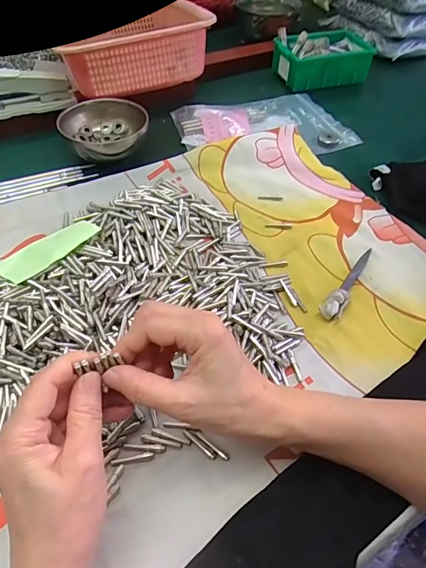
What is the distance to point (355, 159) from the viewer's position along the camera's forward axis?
0.586m

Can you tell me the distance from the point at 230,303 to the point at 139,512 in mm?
176

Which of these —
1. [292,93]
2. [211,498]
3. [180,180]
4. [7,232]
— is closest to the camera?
[211,498]

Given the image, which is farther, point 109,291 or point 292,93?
point 292,93

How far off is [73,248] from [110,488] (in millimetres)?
218

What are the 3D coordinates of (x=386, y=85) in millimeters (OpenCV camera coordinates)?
(313, -358, 745)

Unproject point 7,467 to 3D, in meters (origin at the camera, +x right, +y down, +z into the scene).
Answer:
(-0.103, 0.092, 0.206)

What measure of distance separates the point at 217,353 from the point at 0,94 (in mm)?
485

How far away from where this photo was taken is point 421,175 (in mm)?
489

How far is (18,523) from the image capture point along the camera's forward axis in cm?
20.3

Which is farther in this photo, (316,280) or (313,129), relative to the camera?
(313,129)

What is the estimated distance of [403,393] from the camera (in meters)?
0.329

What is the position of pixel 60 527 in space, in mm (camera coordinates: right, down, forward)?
(-75, 120, 203)

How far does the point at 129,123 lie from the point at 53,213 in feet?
0.554

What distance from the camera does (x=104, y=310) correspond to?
357 mm

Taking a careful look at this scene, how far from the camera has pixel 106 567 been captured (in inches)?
9.85

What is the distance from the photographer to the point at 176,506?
270 millimetres

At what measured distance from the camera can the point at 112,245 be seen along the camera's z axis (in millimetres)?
400

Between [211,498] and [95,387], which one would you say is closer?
[95,387]

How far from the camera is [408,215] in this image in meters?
0.455

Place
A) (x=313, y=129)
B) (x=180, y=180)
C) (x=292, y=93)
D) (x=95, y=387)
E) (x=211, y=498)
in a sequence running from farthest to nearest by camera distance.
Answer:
(x=292, y=93), (x=313, y=129), (x=180, y=180), (x=211, y=498), (x=95, y=387)

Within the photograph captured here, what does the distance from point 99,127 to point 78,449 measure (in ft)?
1.462

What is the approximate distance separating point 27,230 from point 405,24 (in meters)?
0.687
